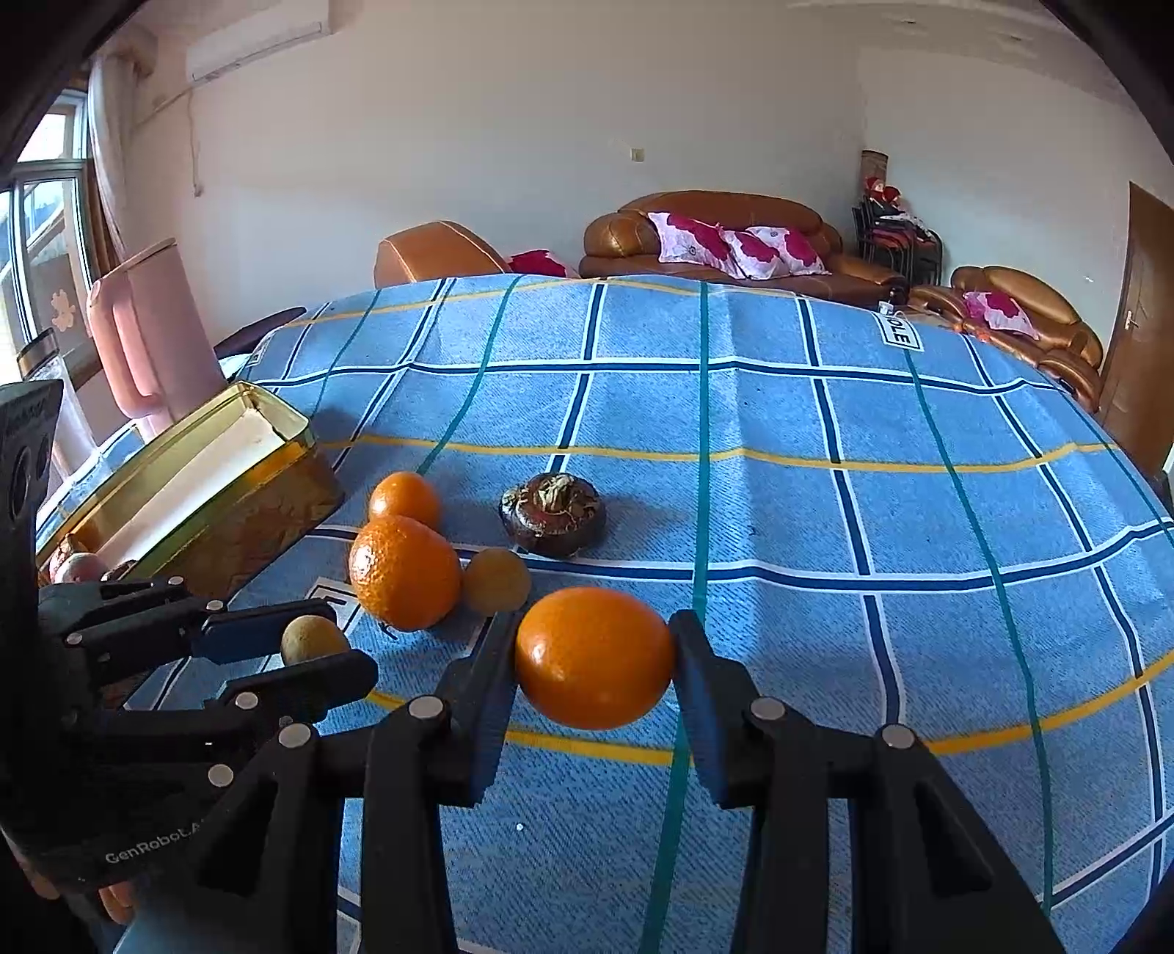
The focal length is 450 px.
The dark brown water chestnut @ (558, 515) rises 2.6 centimeters from the tabletop.
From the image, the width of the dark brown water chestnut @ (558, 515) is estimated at 4.2 centimeters.
